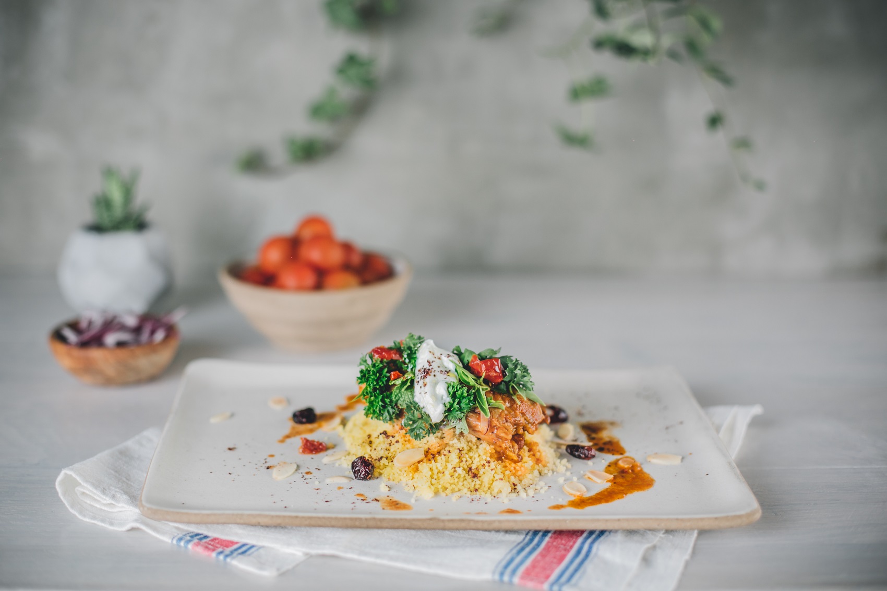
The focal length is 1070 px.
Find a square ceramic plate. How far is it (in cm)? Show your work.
Position in the image: (304, 497)
Opposite edges: (158, 453), (734, 466)
Span in the image = sqrt((734 - 158)^2 + (466 - 453)^2) = 576 px
True span ≈ 30.6 cm
Depth = focal length * true span / span in the image = 1070 * 30.6 / 576 = 56.8 cm
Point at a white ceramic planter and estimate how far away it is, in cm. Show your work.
Position in the image: (115, 270)
Opposite edges: (59, 274), (169, 265)
Span in the image = sqrt((169 - 59)^2 + (274 - 265)^2) = 110 px
True span ≈ 8.2 cm
Depth = focal length * true span / span in the image = 1070 * 8.2 / 110 = 79.8 cm
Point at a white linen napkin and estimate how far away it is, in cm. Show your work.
Position in the image: (396, 549)
Opposite edges: (67, 506), (689, 554)
Span in the image = sqrt((689 - 67)^2 + (554 - 506)^2) = 624 px
True span ≈ 29.8 cm
Depth = focal length * true span / span in the image = 1070 * 29.8 / 624 = 51.1 cm
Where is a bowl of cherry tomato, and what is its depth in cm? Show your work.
Position in the image: (316, 288)
Opposite edges: (222, 287), (405, 290)
Span in the image = sqrt((405 - 222)^2 + (290 - 287)^2) = 183 px
True span ≈ 12.5 cm
Depth = focal length * true span / span in the image = 1070 * 12.5 / 183 = 73.1 cm
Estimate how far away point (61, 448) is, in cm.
60.6
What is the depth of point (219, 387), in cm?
67.0
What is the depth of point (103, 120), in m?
0.900
